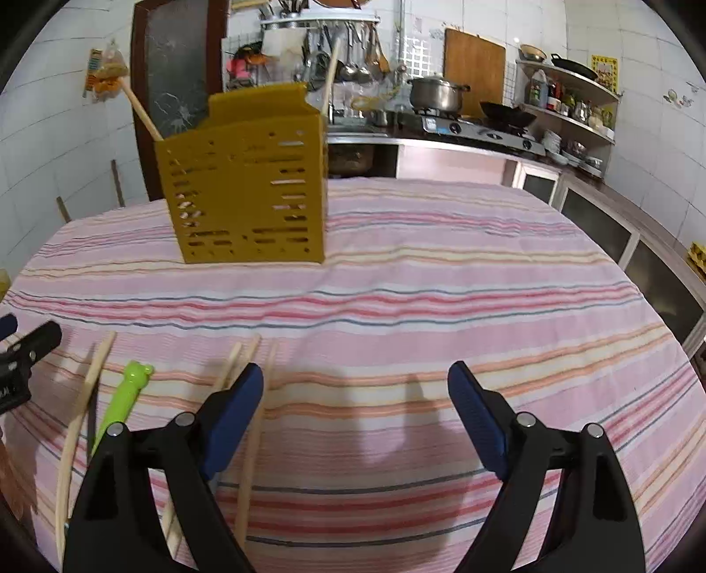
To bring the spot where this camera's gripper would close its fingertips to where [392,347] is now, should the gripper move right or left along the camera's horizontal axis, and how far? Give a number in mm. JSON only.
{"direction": "right", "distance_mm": 24}

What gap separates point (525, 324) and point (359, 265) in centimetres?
14.8

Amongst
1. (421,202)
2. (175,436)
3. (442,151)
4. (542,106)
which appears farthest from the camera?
(542,106)

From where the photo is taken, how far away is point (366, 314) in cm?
18.9

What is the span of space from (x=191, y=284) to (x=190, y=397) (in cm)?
11.6

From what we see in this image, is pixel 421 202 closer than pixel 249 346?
No

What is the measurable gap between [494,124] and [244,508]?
156.9cm

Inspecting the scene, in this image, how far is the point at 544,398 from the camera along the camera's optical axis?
0.437 ft

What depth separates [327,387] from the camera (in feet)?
0.479

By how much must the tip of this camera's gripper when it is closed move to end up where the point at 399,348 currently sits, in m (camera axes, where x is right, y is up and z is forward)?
(0.028, -0.001, 0.039)

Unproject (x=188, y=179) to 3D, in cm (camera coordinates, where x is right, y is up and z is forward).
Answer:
(-14.3, 9.5, 19.0)

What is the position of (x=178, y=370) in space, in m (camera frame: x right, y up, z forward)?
(-0.116, -0.054, 0.146)

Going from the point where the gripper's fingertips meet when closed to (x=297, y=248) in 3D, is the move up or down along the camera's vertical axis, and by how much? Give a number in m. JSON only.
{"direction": "up", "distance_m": 0.073}

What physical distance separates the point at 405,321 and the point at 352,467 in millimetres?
105

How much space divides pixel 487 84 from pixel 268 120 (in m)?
1.729

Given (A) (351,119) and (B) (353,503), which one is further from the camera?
(A) (351,119)

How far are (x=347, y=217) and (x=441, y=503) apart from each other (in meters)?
0.287

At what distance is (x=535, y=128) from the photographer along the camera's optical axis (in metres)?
1.299

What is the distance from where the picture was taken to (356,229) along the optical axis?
288 millimetres

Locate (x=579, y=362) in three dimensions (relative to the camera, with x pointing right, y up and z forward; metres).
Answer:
(0.171, -0.056, 0.148)

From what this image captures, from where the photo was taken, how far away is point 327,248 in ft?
0.859

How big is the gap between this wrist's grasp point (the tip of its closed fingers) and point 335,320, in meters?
0.060

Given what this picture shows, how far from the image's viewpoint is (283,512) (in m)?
0.090

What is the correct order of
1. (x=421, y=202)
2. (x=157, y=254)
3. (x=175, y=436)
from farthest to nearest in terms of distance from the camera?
(x=421, y=202)
(x=157, y=254)
(x=175, y=436)

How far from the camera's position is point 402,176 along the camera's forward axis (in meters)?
0.997

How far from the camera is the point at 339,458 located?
0.115 meters

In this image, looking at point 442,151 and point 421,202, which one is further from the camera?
point 442,151
